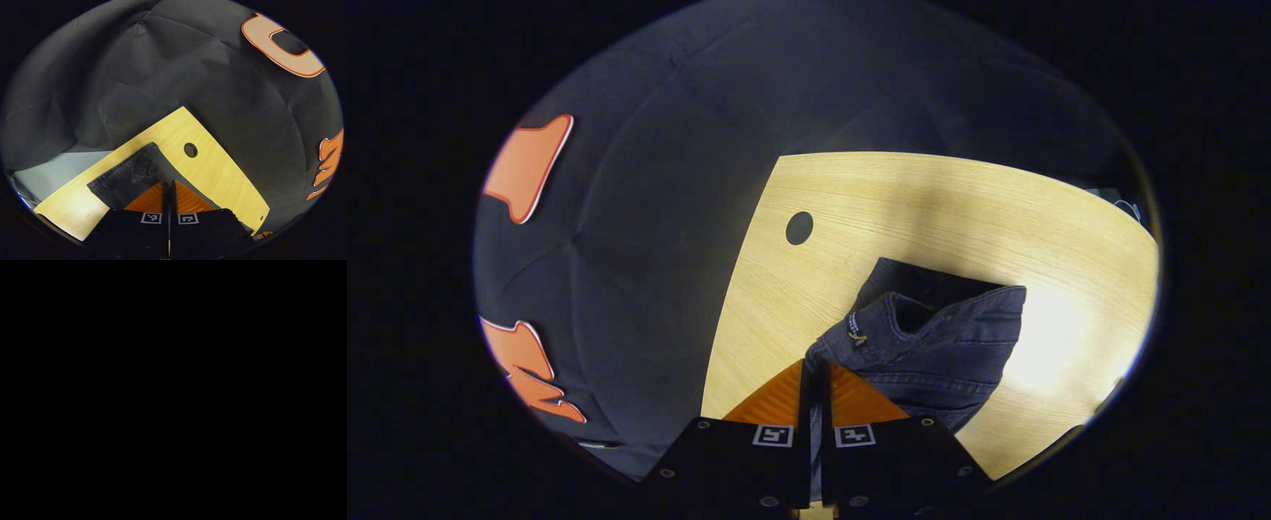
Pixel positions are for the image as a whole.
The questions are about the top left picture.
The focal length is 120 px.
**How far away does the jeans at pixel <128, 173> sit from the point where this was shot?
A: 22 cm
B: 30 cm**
A

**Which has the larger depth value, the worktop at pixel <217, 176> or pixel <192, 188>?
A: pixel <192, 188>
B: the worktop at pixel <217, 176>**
B

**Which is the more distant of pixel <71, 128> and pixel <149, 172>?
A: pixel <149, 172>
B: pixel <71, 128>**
B

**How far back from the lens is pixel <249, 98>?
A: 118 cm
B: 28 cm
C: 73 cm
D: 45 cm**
B

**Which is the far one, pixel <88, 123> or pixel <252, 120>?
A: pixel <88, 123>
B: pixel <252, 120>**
A

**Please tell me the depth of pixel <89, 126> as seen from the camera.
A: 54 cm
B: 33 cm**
A

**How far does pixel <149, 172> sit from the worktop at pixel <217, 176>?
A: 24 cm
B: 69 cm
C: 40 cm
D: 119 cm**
A

